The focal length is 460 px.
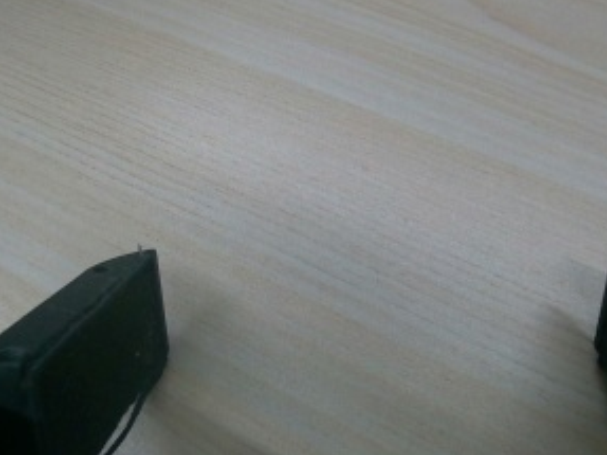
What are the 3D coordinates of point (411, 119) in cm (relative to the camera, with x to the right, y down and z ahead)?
(3.0, -3.0, 12.6)

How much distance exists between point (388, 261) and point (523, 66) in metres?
0.077

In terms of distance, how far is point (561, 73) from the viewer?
0.434ft

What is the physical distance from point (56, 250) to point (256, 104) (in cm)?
6.4

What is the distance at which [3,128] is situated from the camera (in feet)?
0.441

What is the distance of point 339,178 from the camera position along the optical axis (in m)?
0.120

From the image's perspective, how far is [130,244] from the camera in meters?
0.116

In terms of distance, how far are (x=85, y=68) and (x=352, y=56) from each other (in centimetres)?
8.0

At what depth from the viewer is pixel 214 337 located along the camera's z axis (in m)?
0.105

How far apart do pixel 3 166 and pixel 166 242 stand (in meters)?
0.052

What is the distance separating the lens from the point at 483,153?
12.1 centimetres

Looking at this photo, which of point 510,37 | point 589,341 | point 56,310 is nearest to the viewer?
point 56,310

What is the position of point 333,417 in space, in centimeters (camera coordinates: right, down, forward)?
(0.6, 4.0, 9.6)

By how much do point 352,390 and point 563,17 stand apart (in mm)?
133

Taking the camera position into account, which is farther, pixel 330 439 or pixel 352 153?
pixel 352 153

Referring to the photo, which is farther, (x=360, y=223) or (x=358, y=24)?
(x=358, y=24)

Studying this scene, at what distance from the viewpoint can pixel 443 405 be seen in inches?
3.75

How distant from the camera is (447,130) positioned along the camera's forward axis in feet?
0.408

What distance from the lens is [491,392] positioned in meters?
0.094

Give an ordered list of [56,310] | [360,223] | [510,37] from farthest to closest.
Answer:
[510,37]
[360,223]
[56,310]

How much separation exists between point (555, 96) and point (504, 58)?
19 millimetres

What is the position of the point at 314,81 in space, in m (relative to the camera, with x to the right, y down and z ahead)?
(0.003, -0.043, 0.135)
